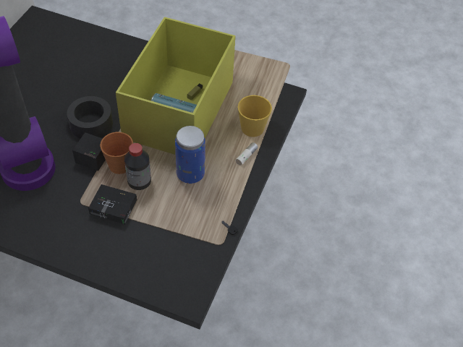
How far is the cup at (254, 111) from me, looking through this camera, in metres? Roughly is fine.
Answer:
Roughly 1.7 m.
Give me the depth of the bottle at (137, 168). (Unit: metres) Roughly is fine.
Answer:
Around 1.5 m.
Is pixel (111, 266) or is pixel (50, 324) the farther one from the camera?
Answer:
pixel (50, 324)
